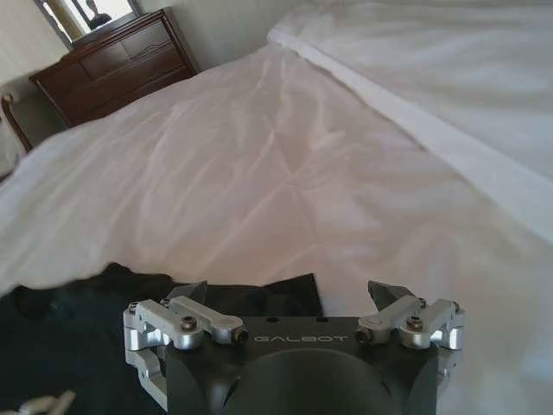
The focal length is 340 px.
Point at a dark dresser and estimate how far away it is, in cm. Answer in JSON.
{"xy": [133, 60], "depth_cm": 258.3}
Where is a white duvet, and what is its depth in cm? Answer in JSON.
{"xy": [256, 172], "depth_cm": 49.7}
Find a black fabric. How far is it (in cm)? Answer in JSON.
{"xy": [62, 345], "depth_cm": 36.6}
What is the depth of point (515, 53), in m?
0.333
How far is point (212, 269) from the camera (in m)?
0.375
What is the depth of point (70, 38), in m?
2.791
